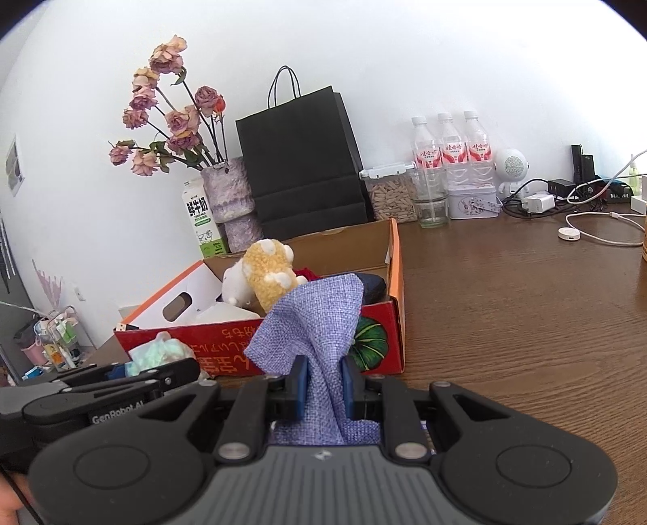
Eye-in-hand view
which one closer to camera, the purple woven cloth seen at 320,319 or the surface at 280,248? The purple woven cloth seen at 320,319 is in front.
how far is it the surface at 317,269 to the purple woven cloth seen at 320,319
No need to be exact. Just about 12 inches.
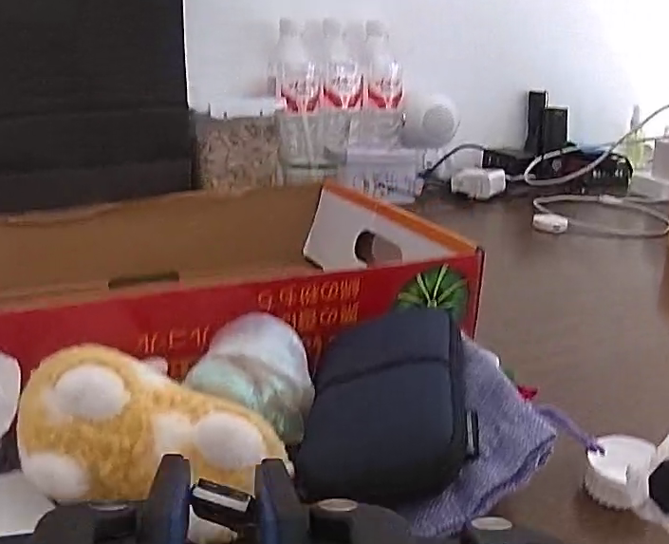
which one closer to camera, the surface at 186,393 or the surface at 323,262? The surface at 186,393 is in front.
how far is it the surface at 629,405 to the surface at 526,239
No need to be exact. Just about 14 inches.
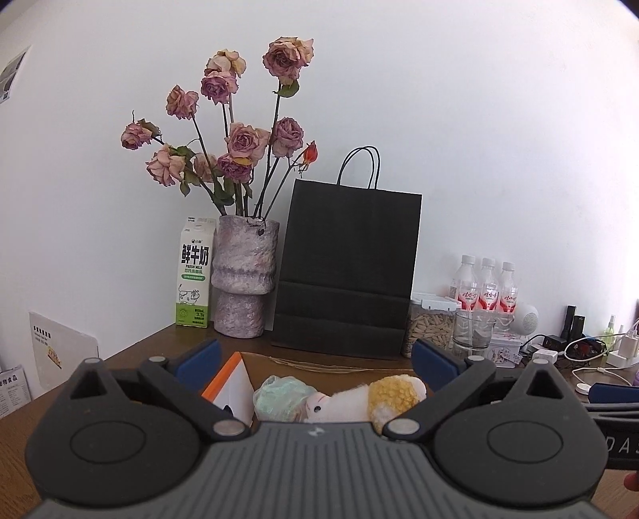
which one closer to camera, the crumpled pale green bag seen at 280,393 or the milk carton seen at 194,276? The crumpled pale green bag is in front.
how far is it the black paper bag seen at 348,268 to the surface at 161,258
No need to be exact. Just about 18 inches.
